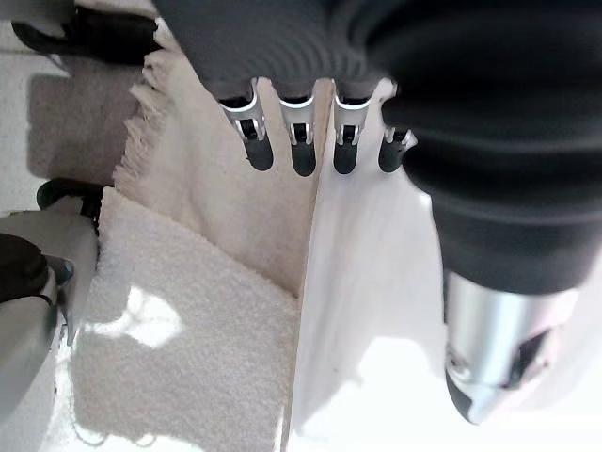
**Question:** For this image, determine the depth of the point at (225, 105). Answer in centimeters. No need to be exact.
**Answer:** 14 centimeters

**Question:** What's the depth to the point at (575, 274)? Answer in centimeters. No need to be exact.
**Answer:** 7 centimeters

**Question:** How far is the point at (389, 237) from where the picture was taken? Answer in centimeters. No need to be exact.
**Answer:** 23 centimeters

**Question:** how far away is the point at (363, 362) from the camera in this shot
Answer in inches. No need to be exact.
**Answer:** 9 inches

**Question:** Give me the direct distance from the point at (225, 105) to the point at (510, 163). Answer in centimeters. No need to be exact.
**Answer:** 13 centimeters

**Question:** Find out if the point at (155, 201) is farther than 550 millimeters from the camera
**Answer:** no

